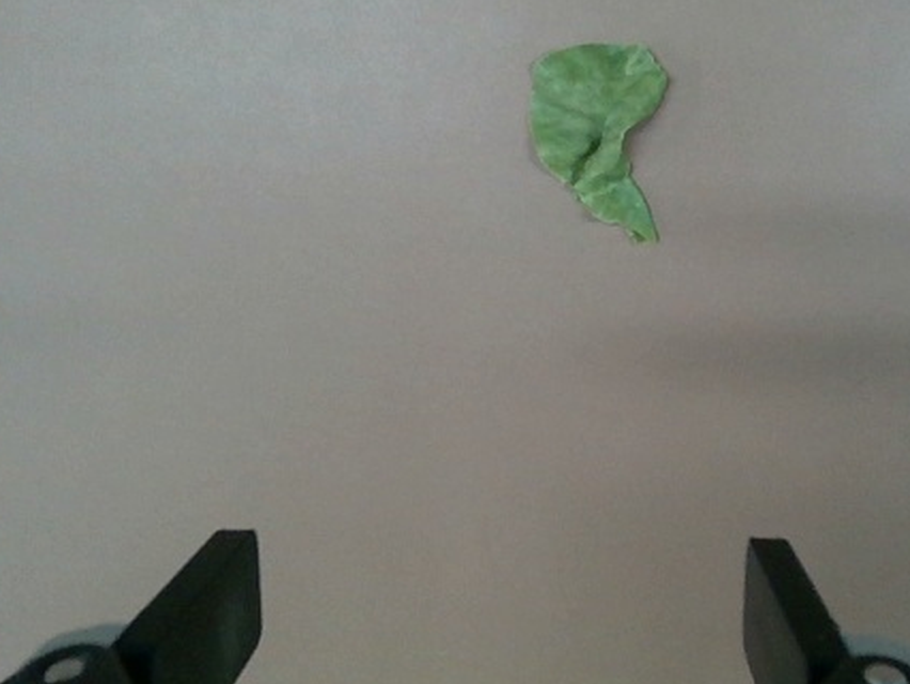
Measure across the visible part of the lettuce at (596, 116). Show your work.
Physical size ≈ 12.0 cm
Edges: (590, 215), (602, 42)
Apparent size = √((602 - 590)² + (215 - 42)²) = 173 px
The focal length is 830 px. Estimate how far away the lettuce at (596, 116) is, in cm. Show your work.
Distance from the camera = focal length · physical size / apparent size = 830 · 12.0 / 173 = 57.6 cm
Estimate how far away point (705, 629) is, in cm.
65.0
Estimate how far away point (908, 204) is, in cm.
59.0
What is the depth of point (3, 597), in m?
0.659
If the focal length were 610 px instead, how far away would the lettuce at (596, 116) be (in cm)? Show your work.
Distance from the camera = focal length · physical size / apparent size = 610 · 12.0 / 173 = 42.3 cm
